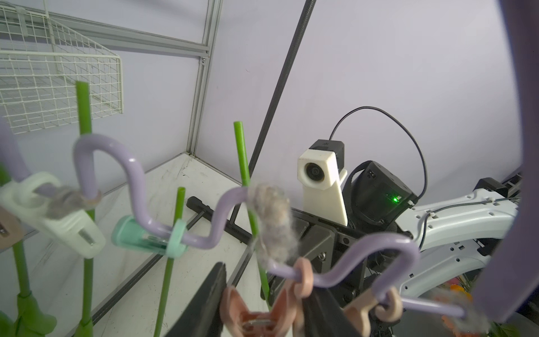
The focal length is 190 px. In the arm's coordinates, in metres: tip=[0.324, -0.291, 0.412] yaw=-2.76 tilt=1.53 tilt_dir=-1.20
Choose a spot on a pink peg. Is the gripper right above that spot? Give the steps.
Pink peg: at (258, 313)
Where the gripper would land: below the picture
Gap right in the picture ~ -0.003 m
Gap up in the picture ~ -0.017 m (measured parallel to the ground, though from here the point appears above the landing spot)
Picture right, in the arm's axes = (cos(yaw), sin(yaw)) = (cos(-2.76), sin(-2.76)) = (-0.928, -0.372)
Picture up, in the arm's axes = (-sin(yaw), cos(yaw)) = (0.372, -0.928)
Move = gap right * picture right + gap up * picture up = -0.003 * (-0.928, -0.372) + (-0.017) * (0.372, -0.928) = (-0.004, 0.017) m
Goal = tip + move = (0.324, -0.291) + (-0.004, 0.017) = (0.320, -0.274) m
Length of the move = sqrt((-0.004)**2 + 0.017**2) = 0.017 m
Lined up (within 0.02 m)? 0.017 < 0.02, so yes
